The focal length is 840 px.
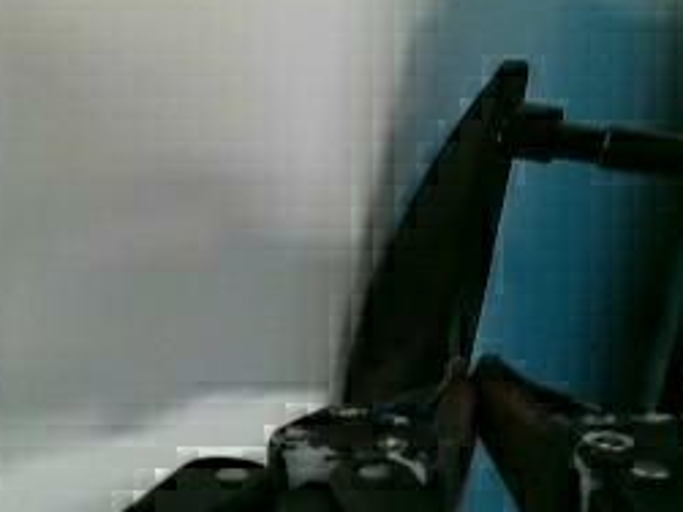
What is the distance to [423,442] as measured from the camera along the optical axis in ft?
0.416

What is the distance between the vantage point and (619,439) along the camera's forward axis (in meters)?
0.128

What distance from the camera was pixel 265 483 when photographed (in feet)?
0.350

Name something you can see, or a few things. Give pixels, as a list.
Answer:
- handle (439, 262)

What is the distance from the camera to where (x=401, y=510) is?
92mm

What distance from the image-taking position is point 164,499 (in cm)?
10.1
